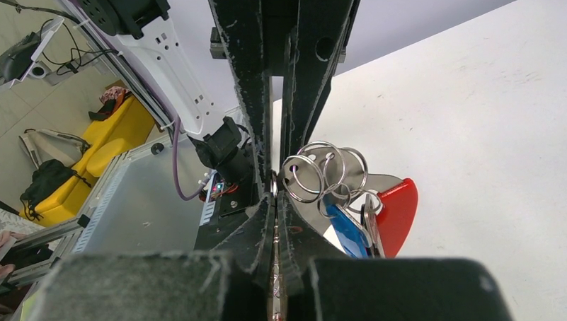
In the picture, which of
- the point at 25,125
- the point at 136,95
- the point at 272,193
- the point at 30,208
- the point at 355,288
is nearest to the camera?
the point at 355,288

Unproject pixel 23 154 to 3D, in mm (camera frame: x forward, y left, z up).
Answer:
(2336, 2032, 47)

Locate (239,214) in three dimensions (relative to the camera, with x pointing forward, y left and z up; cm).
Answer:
(55.9, 8.1, -9.9)

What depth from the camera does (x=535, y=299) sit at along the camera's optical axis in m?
0.297

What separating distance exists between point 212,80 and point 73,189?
194.0cm

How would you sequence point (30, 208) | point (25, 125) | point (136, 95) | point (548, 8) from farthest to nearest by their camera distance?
point (25, 125), point (30, 208), point (136, 95), point (548, 8)

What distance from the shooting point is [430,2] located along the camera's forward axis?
27.73 inches

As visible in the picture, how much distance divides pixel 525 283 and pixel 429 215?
0.122 metres

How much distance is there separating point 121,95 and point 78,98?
0.380 metres

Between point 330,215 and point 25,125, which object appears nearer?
point 330,215

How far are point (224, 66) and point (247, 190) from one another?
37.7 cm

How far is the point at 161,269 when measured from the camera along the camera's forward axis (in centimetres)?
3.2

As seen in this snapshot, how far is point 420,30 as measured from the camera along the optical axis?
746mm

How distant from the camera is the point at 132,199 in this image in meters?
0.772

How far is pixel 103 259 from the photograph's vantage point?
1.30 inches

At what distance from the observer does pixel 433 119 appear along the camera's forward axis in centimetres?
52.5

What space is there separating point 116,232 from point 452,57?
82.5cm

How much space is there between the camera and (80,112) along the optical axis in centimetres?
287.8

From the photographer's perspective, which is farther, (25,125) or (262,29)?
(25,125)

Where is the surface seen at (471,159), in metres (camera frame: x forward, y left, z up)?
(0.438, -0.269, 0.002)

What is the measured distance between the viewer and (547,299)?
0.963ft

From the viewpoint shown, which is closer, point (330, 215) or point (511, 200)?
point (330, 215)

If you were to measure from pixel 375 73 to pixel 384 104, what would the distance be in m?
0.127
